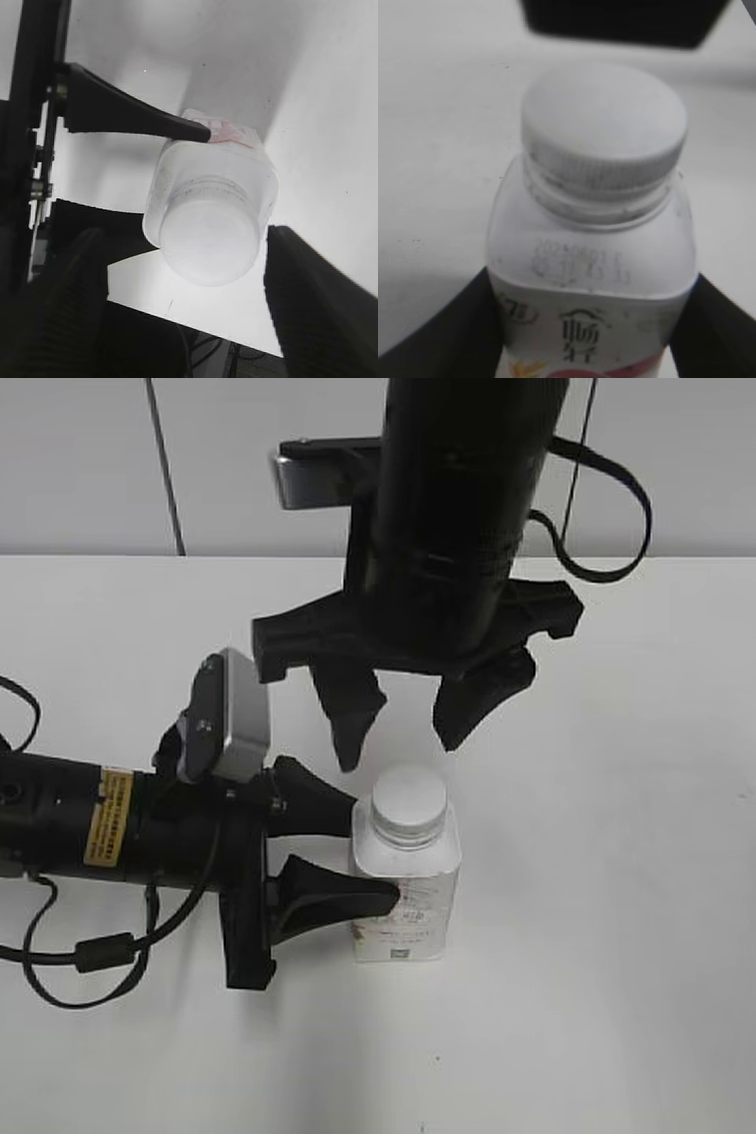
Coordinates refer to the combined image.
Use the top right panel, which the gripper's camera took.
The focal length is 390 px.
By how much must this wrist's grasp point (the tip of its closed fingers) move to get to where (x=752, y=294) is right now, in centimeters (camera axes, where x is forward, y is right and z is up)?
(6.5, 8.2, -1.9)

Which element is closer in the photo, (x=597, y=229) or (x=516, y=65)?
(x=597, y=229)

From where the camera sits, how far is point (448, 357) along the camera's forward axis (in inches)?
2.92

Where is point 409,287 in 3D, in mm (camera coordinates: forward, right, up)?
(187, -74, -46)

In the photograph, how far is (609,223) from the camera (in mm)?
86

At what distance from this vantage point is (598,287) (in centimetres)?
8.7

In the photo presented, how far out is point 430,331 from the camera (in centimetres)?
8.4

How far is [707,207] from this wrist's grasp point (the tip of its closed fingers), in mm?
128

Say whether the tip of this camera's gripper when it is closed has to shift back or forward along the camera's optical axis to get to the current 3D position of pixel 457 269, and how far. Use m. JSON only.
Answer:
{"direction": "forward", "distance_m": 0.073}

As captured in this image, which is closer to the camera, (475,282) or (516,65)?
(475,282)

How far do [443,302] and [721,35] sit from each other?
0.35 meters

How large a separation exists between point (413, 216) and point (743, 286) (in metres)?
0.17

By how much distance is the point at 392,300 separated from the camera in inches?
7.16

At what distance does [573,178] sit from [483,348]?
4.7 centimetres

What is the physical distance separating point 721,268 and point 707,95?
0.16m

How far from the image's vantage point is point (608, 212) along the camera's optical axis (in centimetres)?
8.5

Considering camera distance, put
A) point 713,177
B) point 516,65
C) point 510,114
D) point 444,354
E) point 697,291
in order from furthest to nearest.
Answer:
point 516,65 → point 510,114 → point 713,177 → point 697,291 → point 444,354

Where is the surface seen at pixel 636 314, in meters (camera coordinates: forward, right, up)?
(0.090, 0.016, -0.029)

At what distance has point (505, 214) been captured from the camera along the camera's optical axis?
0.09 meters

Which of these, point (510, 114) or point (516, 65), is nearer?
point (510, 114)

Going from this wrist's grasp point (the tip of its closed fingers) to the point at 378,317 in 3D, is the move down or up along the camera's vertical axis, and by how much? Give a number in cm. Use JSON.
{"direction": "down", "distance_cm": 2.5}

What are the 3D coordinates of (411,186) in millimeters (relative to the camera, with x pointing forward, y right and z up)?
(232, -91, 2)

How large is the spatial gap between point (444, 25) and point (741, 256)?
339mm

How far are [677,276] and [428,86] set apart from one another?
271mm

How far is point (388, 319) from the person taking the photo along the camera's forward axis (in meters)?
0.17

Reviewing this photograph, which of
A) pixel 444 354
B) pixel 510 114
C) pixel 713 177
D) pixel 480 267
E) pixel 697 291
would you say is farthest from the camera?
pixel 510 114

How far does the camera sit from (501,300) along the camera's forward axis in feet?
0.31
